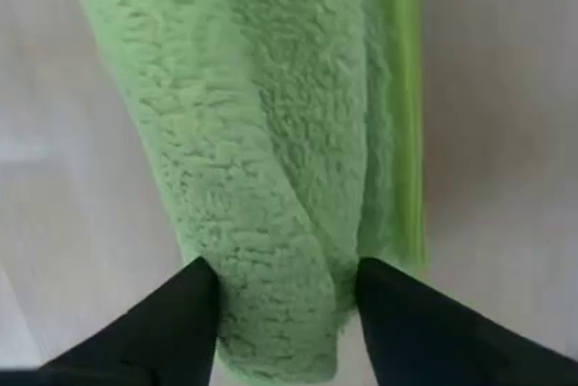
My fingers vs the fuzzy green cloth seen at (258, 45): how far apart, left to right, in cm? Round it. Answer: Left: 1 centimeter
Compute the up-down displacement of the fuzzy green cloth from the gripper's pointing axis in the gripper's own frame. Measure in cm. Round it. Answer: Up: 5 centimeters
